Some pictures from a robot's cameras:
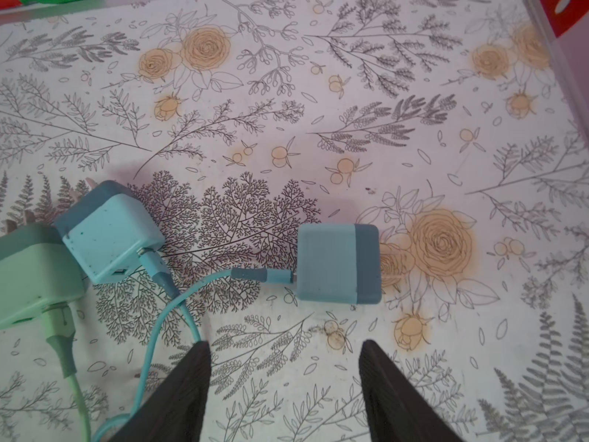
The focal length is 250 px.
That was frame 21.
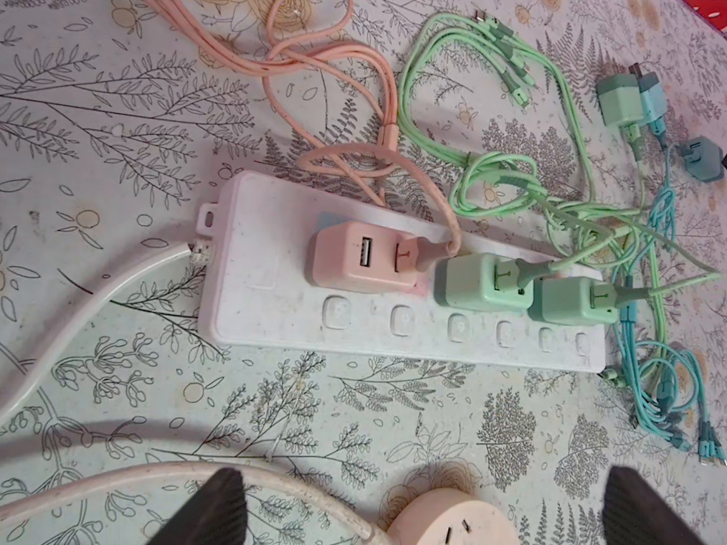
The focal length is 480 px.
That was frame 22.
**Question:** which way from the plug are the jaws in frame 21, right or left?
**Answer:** right

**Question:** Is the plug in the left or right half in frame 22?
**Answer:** right

